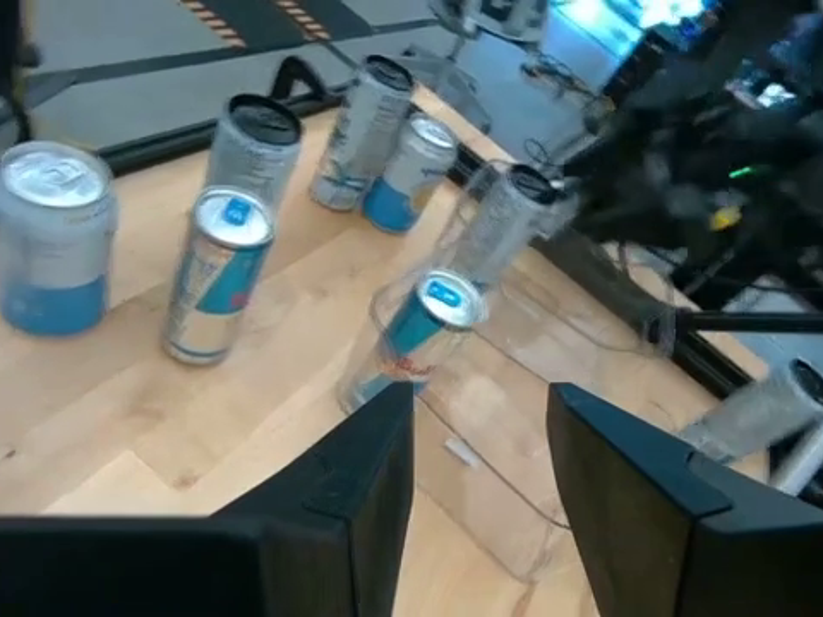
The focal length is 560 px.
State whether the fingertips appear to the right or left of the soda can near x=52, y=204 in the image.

right

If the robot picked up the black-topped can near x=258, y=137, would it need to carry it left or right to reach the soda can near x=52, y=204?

left

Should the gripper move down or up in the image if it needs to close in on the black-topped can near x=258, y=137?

up

